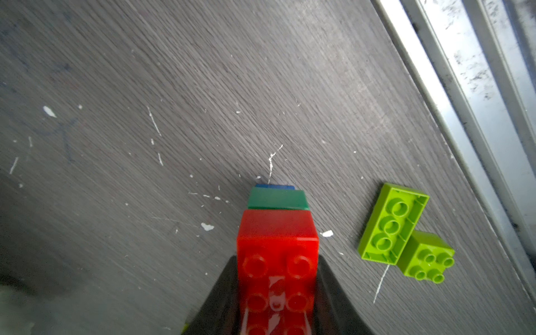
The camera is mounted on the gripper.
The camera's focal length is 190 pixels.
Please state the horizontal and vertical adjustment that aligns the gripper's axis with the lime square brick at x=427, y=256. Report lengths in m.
Right 0.12 metres and down 0.04 metres.

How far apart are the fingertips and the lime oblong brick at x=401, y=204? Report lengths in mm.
120 millimetres.

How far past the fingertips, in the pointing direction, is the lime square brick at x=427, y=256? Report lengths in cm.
4 centimetres.

